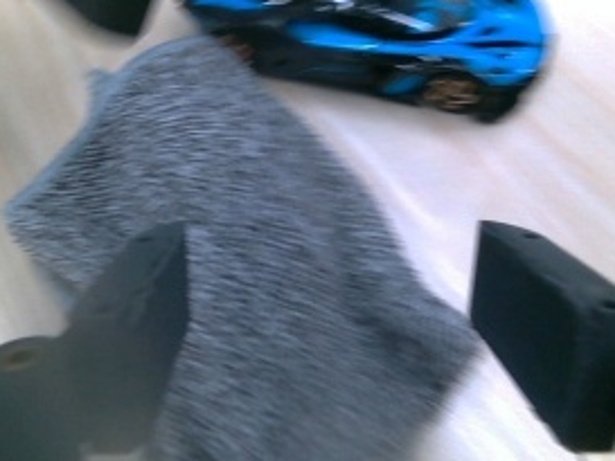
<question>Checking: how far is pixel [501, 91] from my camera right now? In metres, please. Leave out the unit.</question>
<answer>0.181</answer>
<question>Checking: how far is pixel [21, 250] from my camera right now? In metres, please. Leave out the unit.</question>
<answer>0.182</answer>
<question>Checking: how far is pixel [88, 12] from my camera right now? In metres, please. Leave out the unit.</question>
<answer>0.094</answer>
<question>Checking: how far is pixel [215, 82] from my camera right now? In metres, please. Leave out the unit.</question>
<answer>0.162</answer>
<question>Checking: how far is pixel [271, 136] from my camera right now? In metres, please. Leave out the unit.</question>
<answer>0.153</answer>
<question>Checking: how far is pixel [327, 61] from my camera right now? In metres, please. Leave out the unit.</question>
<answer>0.193</answer>
